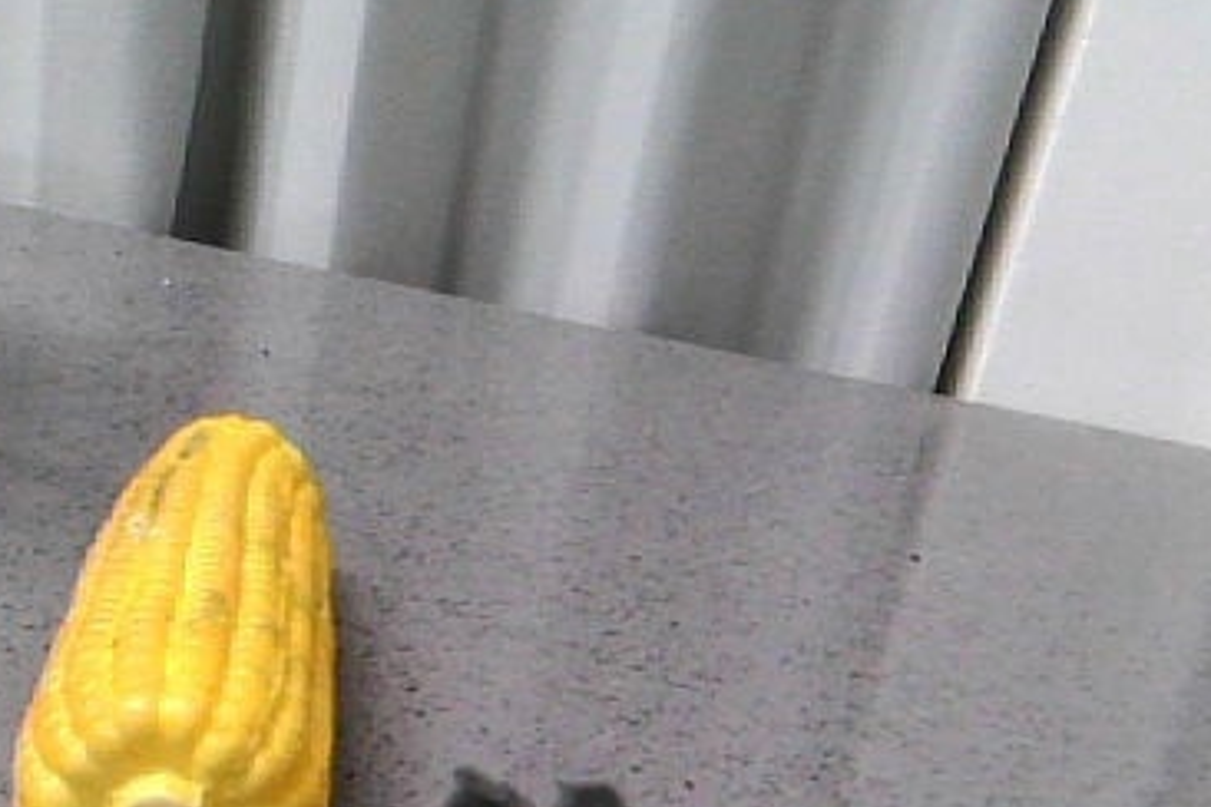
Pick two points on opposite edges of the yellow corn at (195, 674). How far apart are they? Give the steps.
Physical span: about 4.6 cm
Edges: (47, 664), (331, 684)
Span in the image = sqrt((331 - 47)^2 + (684 - 664)^2) = 285 px
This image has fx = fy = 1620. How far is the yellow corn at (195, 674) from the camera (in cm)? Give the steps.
Distance = focal length * physical span / span in the image = 1620 * 4.6 / 285 = 26.1 cm
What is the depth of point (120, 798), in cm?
24.1
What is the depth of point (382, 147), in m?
0.679
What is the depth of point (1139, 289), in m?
0.668
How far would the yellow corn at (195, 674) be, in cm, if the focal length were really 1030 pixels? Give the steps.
Distance = focal length * physical span / span in the image = 1030 * 4.6 / 285 = 16.6 cm
